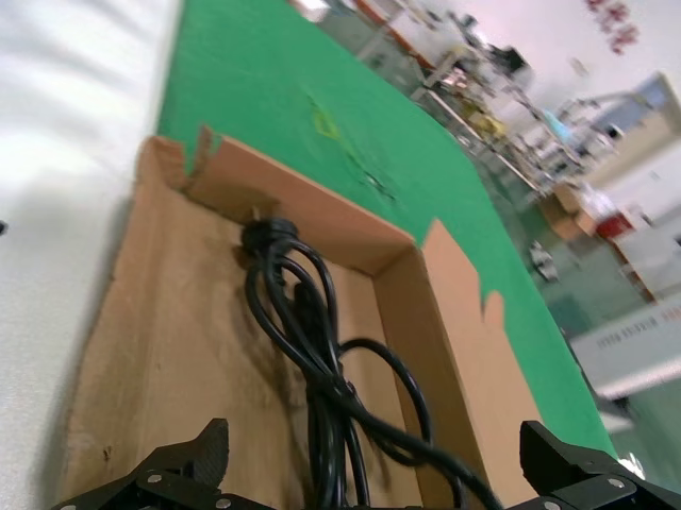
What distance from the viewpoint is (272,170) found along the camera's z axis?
264 mm

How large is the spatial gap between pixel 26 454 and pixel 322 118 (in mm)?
412

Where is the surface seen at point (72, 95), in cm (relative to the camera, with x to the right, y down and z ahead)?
(-17.2, -10.4, 26.2)

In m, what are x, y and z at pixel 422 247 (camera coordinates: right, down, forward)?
(0.066, -0.009, 0.343)

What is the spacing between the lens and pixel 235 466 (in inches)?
7.80

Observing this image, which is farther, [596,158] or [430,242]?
[596,158]

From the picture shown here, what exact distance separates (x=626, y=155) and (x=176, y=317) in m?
6.905

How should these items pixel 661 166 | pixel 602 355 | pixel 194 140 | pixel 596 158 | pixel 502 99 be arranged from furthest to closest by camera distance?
pixel 661 166 → pixel 596 158 → pixel 502 99 → pixel 602 355 → pixel 194 140

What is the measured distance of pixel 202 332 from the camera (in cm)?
22.5

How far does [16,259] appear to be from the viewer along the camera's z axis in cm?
18.7

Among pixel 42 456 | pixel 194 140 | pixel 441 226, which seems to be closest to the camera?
pixel 42 456

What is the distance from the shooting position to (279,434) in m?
0.223

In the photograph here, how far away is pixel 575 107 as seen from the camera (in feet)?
17.027

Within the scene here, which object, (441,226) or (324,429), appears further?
(441,226)

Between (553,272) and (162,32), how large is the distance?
3862mm

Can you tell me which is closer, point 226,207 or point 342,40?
point 226,207

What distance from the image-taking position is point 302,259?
1.015 ft

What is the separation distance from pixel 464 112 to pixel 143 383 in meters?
4.548

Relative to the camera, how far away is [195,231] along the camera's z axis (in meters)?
0.259

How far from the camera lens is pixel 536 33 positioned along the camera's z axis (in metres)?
4.759

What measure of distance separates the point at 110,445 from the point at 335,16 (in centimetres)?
433.5

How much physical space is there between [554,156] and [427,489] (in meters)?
5.557

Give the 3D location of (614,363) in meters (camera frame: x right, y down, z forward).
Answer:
(1.323, 0.519, 2.008)
